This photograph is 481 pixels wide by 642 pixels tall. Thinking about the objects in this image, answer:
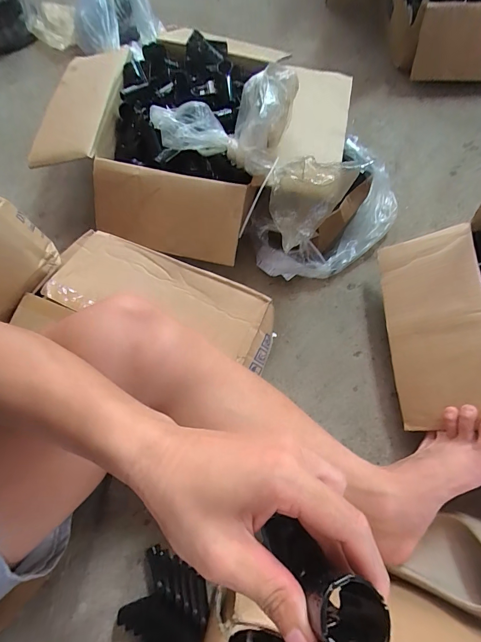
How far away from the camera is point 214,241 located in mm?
563

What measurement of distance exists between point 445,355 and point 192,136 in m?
0.51

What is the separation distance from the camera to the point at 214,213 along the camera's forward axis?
0.54m

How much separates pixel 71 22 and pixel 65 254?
0.91m

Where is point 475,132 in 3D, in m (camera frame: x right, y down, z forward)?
(0.519, -0.414, 0.737)

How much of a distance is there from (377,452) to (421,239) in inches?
13.50

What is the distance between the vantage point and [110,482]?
0.50m

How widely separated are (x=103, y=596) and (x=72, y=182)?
782mm

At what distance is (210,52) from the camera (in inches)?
27.80

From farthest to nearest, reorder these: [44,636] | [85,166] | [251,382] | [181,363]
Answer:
[85,166]
[44,636]
[251,382]
[181,363]

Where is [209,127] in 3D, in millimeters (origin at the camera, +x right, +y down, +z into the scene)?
(-52, -321, 554)

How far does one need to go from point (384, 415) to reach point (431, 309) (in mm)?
181

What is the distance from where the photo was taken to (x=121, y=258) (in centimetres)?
52.0

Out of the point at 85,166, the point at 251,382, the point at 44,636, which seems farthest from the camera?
the point at 85,166

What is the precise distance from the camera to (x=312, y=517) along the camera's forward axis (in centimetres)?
16.7

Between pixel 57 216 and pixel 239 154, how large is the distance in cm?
48.0

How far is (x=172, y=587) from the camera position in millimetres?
435

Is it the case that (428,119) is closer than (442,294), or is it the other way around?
(442,294)

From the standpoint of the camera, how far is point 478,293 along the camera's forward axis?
1.506 ft

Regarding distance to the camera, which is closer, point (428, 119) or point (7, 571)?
point (7, 571)

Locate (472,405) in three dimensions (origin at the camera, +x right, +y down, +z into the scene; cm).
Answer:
(30.3, 11.0, 43.7)

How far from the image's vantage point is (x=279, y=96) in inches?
19.00

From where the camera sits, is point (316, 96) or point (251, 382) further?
point (316, 96)
